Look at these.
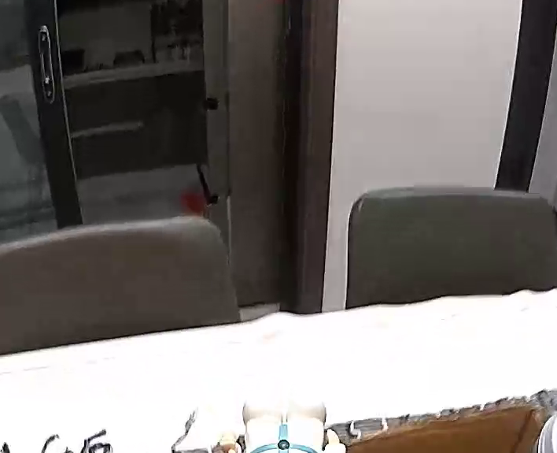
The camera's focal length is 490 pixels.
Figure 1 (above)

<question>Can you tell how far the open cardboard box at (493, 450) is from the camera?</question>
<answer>24.5 cm</answer>
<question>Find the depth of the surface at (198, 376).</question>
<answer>47.0 cm</answer>
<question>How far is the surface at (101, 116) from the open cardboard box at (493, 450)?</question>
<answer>320.6 cm</answer>
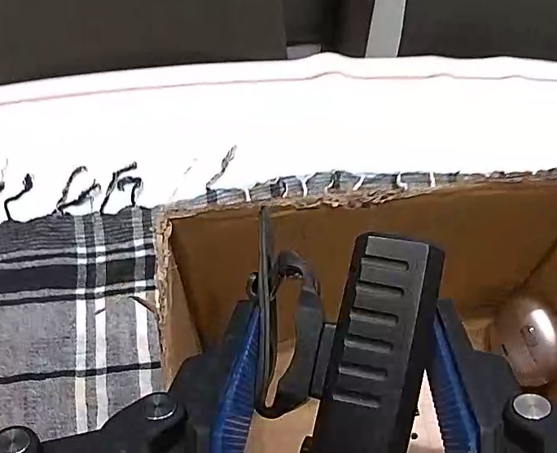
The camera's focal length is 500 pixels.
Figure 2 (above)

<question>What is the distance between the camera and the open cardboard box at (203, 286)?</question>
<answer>25.5 cm</answer>
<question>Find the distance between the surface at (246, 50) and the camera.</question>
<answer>52.2 cm</answer>
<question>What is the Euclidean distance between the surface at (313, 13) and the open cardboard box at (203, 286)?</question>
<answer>159.8 cm</answer>
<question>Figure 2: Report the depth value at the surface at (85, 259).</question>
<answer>37.0 cm</answer>
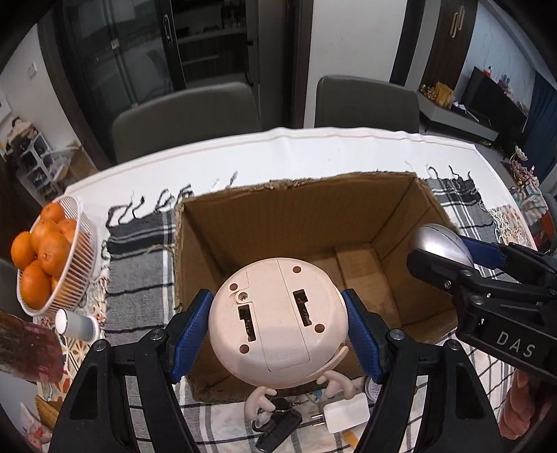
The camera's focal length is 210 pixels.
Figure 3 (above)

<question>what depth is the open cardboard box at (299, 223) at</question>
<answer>21.7 cm</answer>
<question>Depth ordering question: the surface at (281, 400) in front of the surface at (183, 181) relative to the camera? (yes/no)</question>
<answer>yes</answer>
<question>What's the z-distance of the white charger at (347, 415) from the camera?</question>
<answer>17.5 cm</answer>
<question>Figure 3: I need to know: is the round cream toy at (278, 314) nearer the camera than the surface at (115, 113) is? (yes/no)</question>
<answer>yes</answer>
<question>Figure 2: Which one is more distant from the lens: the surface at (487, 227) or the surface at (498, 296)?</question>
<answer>the surface at (498, 296)</answer>
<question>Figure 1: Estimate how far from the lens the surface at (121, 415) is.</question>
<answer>41.7 cm</answer>
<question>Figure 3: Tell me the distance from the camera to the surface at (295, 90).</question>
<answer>108.2 cm</answer>
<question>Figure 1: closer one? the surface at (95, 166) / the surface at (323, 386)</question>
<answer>the surface at (323, 386)</answer>
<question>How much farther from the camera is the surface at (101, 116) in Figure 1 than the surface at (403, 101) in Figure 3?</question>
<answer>256.6 cm</answer>
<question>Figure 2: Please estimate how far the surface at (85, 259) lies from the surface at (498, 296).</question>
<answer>30.8 cm</answer>
